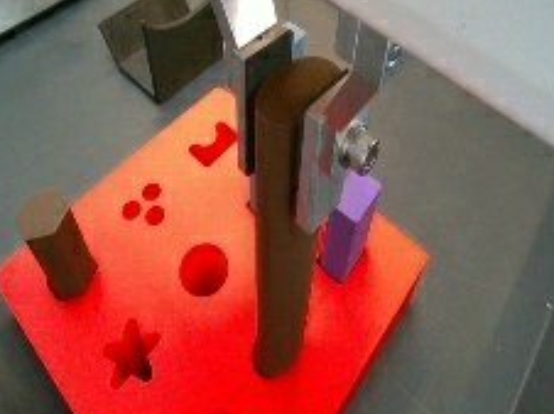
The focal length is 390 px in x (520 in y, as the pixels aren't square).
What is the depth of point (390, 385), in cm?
29.3
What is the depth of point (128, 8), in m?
0.47
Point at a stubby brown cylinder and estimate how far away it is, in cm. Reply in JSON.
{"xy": [285, 255], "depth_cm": 16.2}
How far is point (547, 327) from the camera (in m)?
0.32
